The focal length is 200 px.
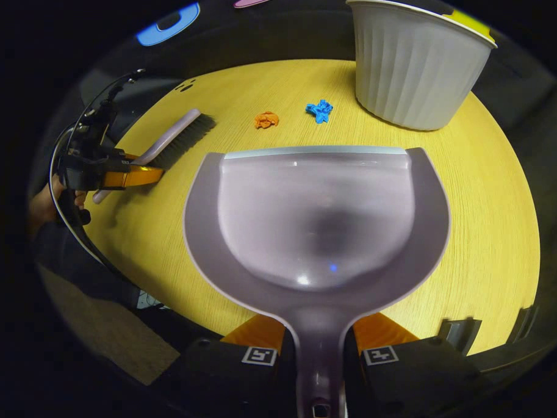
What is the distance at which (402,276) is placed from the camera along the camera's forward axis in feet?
0.355

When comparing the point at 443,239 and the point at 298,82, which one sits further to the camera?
the point at 298,82

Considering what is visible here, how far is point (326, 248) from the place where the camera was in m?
0.153

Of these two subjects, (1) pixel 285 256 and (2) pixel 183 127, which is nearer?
(1) pixel 285 256

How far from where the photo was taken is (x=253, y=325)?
10.1cm

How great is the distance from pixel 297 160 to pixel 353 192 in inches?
2.33

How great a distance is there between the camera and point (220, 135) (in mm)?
316

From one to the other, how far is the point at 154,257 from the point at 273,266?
221 millimetres

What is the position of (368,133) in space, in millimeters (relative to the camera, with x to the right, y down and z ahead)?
(122, -124, 239)

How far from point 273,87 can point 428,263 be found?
446 millimetres

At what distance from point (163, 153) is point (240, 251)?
0.263 metres

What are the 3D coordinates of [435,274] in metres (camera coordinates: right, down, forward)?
(0.158, 0.079, 0.143)

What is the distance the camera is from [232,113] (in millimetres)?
340

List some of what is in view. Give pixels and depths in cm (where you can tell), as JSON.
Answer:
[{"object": "broom", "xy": [171, 140], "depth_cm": 27.6}, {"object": "white ribbed bin", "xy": [415, 63]}, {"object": "lilac dustpan", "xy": [317, 223], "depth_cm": 16.2}, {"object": "orange paper ball", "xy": [266, 119], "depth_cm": 28.3}, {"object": "blue paper ball", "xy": [319, 110], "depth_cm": 26.1}]

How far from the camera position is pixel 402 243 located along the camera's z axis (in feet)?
0.435

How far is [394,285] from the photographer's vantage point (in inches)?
4.20

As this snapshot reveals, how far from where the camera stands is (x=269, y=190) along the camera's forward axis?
177 millimetres

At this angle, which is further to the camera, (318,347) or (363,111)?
(363,111)
